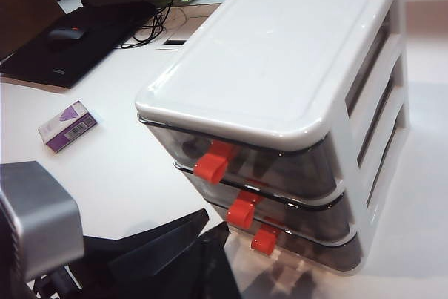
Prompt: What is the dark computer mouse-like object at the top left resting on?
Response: A black mat

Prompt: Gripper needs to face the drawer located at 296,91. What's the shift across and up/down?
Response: Move the gripper 3.5 cm right and 0.5 cm up.

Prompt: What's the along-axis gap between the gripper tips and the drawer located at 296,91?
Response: About 9.2 cm, forward only.

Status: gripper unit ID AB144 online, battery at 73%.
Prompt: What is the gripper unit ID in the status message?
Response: AB144

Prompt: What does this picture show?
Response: A robot gripper is near a small white drawer unit with red tabs on a white table.

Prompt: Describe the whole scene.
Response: A small white storage unit with three translucent dark drawers and red pull tabs stands on a white table. A black gripper reaches in from the lower left, and a small purple and white box lies on the table nearby. At the top left there is a black mat with a dark object on it, next to some black cable.

